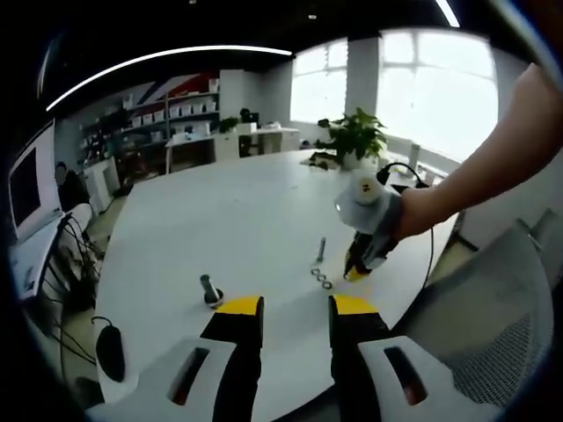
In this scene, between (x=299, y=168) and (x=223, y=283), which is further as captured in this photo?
(x=299, y=168)

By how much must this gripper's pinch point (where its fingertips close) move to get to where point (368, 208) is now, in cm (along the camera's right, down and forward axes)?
(9.1, -5.9, 8.4)

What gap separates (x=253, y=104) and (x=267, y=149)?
7.070 feet

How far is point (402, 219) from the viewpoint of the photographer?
0.720 ft

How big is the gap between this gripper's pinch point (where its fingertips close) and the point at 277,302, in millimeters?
203

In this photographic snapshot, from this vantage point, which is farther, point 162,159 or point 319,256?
point 162,159

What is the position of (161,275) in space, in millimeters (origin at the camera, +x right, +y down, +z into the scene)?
(-287, 131, 318)

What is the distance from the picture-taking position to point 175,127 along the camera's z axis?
377.0cm

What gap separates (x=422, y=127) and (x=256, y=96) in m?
4.46

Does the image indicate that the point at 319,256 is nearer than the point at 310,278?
No

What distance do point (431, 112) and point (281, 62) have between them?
3.75 meters

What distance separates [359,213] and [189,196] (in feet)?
2.19

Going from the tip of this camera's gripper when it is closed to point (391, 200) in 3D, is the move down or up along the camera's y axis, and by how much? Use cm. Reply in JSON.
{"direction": "up", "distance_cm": 7.0}

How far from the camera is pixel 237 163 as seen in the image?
1063mm

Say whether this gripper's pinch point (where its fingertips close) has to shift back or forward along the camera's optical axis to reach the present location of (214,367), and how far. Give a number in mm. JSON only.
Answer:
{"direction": "back", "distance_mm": 81}

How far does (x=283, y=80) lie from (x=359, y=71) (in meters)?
2.32

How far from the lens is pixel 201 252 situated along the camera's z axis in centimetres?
39.5

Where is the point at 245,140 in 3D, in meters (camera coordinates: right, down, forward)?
(-1.041, -1.675, 3.803)

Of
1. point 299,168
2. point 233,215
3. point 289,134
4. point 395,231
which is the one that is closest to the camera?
point 395,231

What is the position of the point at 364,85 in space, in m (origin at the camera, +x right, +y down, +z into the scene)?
(1.044, -1.893, 2.080)

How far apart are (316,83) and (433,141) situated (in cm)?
246.9

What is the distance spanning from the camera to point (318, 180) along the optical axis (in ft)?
2.74

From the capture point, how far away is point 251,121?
336.3 cm

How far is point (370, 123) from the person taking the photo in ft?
2.80

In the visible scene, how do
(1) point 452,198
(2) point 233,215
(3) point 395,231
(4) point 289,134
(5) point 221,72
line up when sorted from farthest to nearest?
1. (5) point 221,72
2. (4) point 289,134
3. (2) point 233,215
4. (3) point 395,231
5. (1) point 452,198

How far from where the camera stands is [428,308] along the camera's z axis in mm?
263

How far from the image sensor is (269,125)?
10.728 ft
